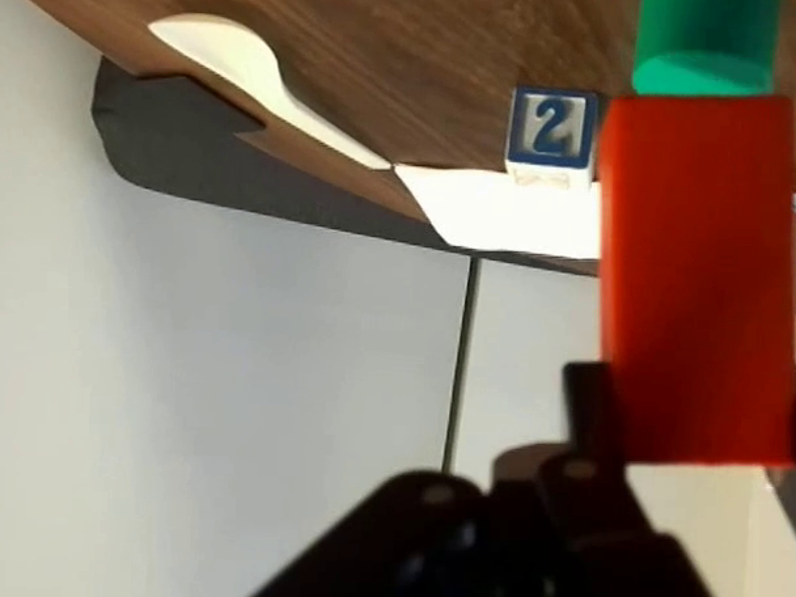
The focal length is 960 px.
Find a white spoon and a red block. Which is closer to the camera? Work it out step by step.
White spoon: pixel (208, 39), depth ≈ 32.6 cm
Red block: pixel (697, 151), depth ≈ 15.7 cm
Depths: 15.7 < 32.6
Closer to the camera: red block
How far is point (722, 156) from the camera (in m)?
0.16
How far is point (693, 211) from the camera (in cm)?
15.6
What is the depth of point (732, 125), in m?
0.16
